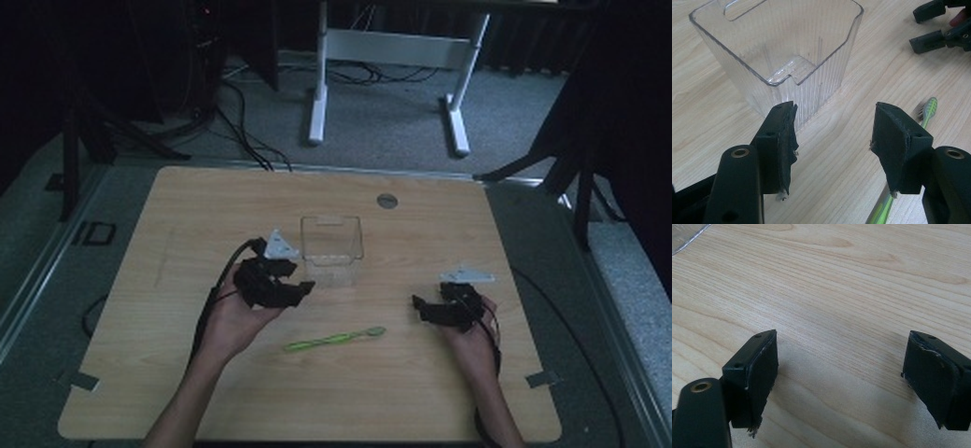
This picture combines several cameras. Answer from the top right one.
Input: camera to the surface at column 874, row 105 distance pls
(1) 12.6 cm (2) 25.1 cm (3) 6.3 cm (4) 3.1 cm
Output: (2)
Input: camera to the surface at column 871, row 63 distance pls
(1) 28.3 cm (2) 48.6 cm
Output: (1)
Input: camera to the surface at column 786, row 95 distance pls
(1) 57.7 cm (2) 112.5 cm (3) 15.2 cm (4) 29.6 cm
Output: (3)
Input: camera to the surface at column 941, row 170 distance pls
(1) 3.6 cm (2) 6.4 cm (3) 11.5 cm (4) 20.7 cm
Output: (2)
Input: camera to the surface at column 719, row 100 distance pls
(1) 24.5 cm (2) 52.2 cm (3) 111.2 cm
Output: (1)
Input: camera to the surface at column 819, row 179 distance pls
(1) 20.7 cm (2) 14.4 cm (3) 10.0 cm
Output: (1)
